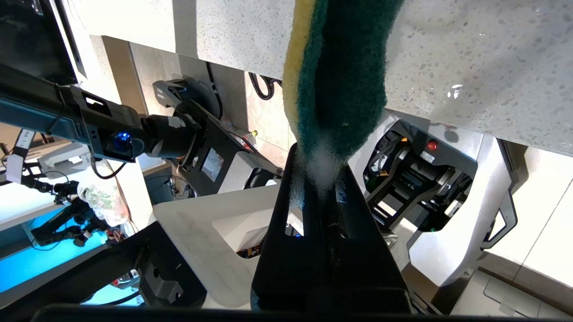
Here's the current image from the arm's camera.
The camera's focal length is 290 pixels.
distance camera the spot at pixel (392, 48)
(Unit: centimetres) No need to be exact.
26

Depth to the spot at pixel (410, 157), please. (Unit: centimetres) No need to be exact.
98

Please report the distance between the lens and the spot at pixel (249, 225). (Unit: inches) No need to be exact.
15

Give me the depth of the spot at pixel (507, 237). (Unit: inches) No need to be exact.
41

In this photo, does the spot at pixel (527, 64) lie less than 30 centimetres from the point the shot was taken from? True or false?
true

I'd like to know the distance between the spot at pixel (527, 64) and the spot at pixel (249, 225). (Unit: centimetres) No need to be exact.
32

